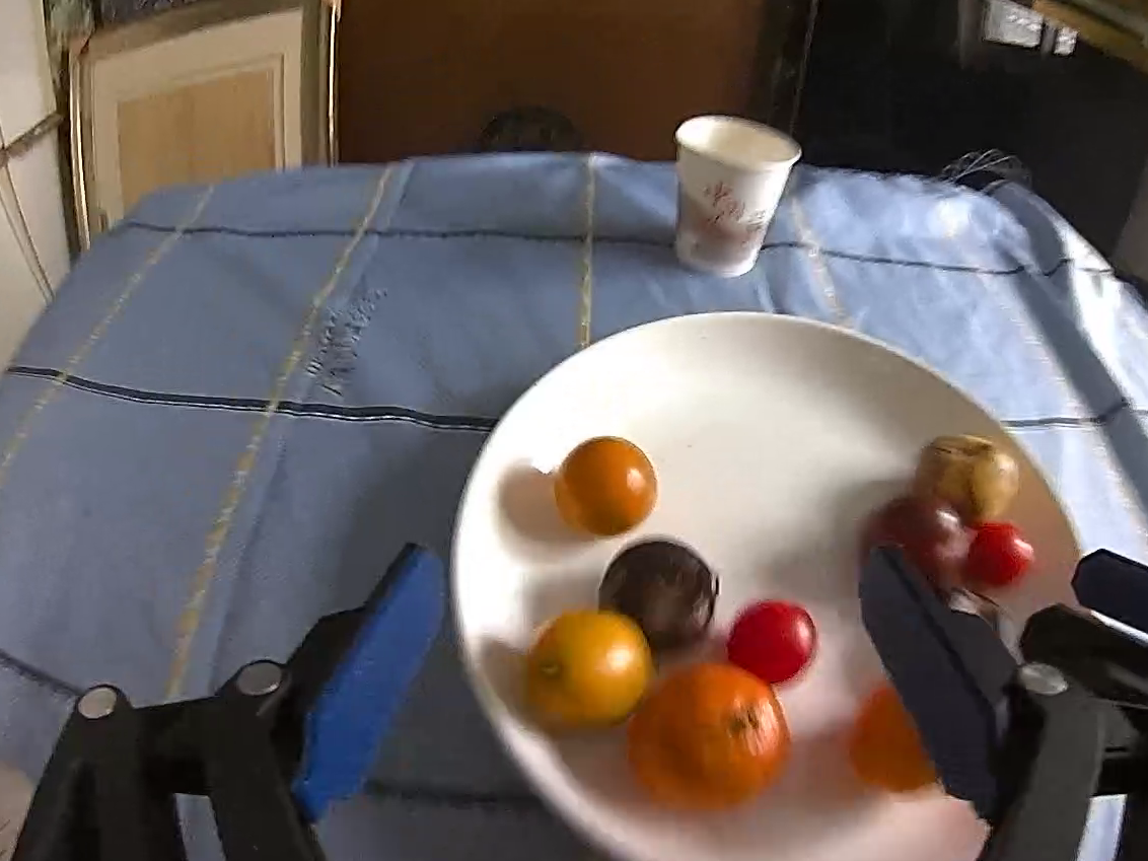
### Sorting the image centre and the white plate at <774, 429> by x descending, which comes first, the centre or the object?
the object

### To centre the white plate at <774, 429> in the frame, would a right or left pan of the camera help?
right

